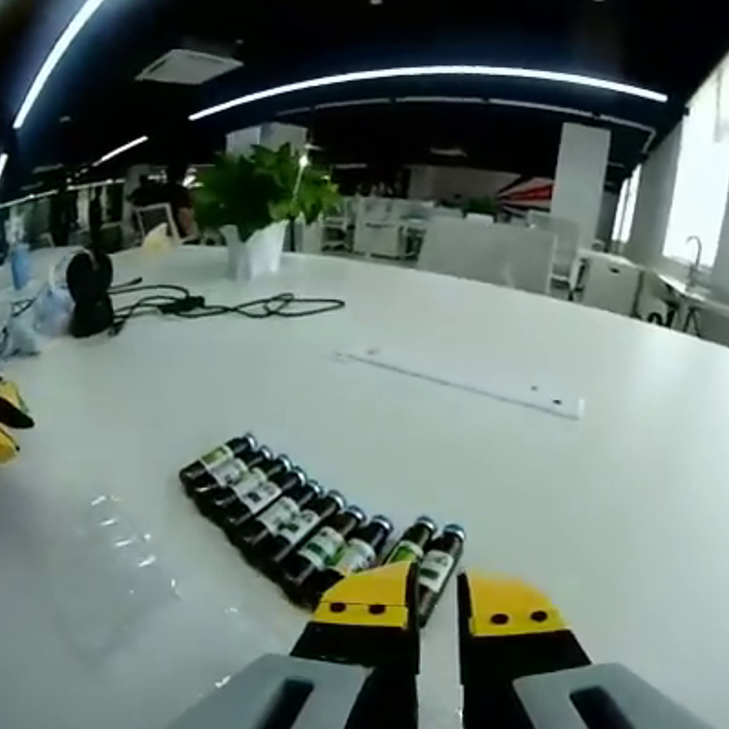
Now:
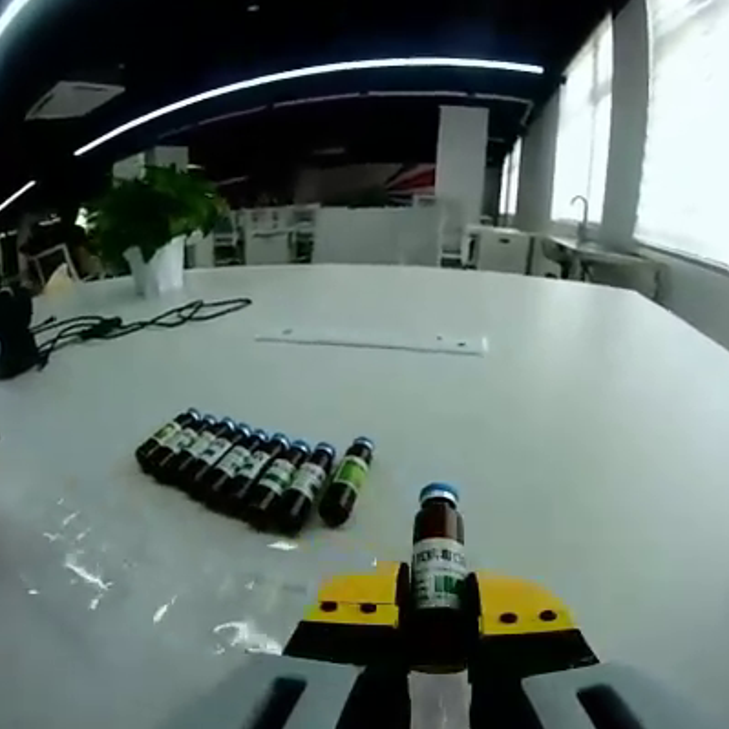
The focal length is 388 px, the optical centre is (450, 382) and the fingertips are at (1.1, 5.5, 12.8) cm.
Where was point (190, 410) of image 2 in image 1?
[248, 434]
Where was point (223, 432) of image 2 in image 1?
[276, 472]
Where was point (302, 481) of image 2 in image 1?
[347, 562]
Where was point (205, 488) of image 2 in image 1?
[243, 537]
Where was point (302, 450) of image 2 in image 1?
[356, 517]
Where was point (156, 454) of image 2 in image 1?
[200, 478]
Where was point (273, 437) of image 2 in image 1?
[328, 493]
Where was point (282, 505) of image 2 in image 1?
[318, 585]
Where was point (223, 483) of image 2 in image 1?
[262, 539]
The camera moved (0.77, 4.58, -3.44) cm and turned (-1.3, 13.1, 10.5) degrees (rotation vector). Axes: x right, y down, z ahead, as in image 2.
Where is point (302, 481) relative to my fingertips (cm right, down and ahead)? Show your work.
In image 1: (347, 562)
Lens distortion: too large to triangulate
Depth by eye ~ 20.6 cm
Right of the camera ~ -8.5 cm
Down from the camera ~ 5.7 cm
From the fingertips = (right, down, depth) - fingertips = (-8.5, 5.7, 20.6) - (1.1, 5.5, 12.8) = (-9.6, 0.2, 7.8) cm
Would the fingertips close on that exact spot? no
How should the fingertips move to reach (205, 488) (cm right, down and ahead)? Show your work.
In image 1: (243, 537)
Lens distortion: too large to triangulate
Depth by eye ~ 19.6 cm
Right of the camera ~ -15.0 cm
Down from the camera ~ 6.5 cm
From the fingertips = (right, down, depth) - fingertips = (-15.0, 6.5, 19.6) - (1.1, 5.5, 12.8) = (-16.1, 1.0, 6.8) cm
Would the fingertips close on that exact spot? no
